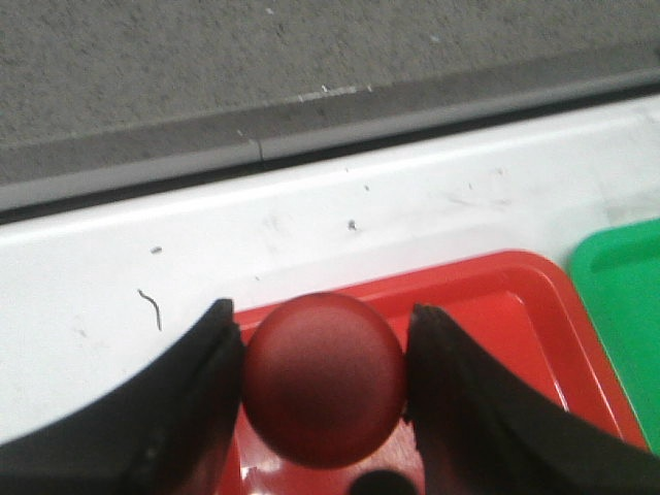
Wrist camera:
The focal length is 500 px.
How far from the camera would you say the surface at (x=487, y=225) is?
That's 385 millimeters.
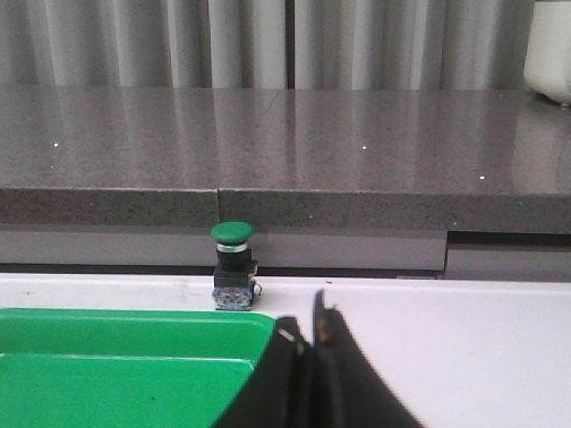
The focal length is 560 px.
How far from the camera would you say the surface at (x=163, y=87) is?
That's 1061 millimeters.
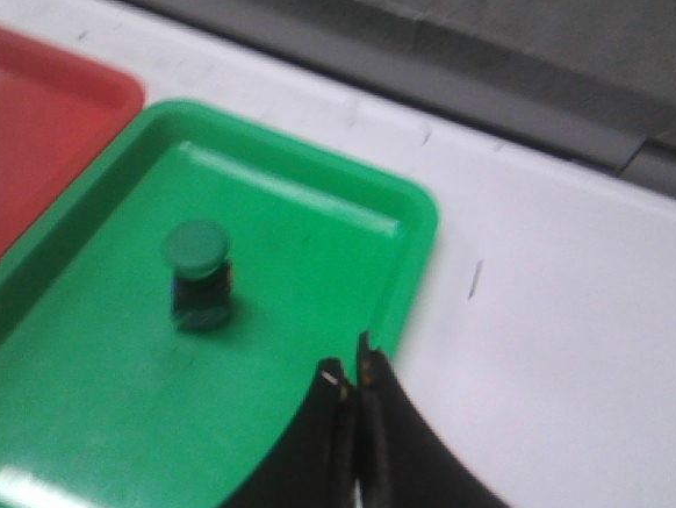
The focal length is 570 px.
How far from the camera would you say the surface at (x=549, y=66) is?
That's 479 millimeters.
